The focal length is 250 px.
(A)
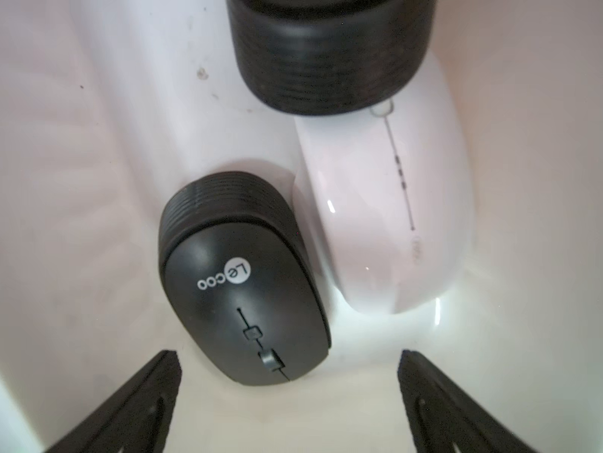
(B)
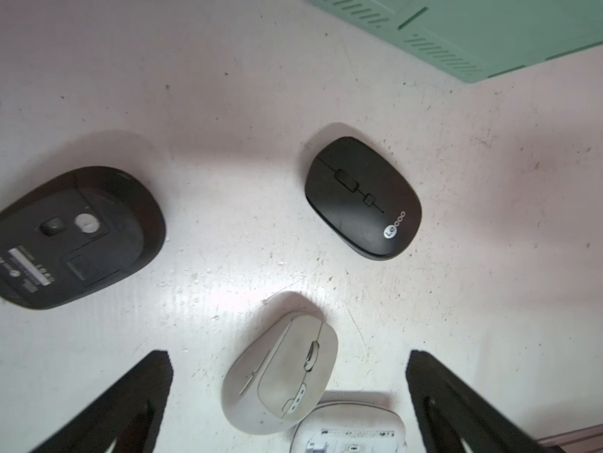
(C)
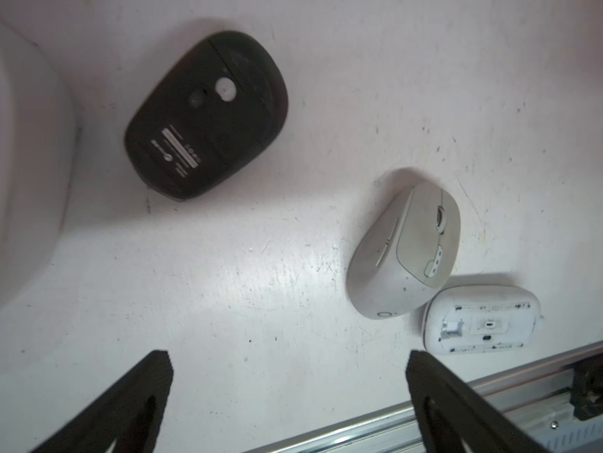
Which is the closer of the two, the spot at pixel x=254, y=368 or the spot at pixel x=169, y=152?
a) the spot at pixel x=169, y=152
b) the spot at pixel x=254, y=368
a
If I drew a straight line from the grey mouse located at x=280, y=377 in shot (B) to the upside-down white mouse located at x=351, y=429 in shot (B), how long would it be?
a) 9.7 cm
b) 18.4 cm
a
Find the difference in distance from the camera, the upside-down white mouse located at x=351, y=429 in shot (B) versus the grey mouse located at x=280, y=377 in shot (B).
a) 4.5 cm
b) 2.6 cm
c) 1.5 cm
a
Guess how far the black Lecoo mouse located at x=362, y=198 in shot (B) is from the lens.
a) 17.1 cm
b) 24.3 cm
a
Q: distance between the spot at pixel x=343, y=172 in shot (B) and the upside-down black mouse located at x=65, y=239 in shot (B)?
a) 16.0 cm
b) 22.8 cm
a
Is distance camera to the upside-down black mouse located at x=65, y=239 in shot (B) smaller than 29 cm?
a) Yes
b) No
a
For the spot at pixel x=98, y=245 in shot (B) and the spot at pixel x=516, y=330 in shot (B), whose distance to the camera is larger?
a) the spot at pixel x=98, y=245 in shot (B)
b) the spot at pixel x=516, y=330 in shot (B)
b
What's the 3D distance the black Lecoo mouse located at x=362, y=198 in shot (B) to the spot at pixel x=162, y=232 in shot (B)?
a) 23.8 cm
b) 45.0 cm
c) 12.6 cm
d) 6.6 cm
c
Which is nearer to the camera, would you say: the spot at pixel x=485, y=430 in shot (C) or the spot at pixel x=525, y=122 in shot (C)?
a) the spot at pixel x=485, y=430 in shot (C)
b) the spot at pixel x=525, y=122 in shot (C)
a
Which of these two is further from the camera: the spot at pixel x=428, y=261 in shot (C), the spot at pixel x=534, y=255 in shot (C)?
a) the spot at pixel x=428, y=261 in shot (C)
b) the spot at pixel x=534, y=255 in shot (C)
b
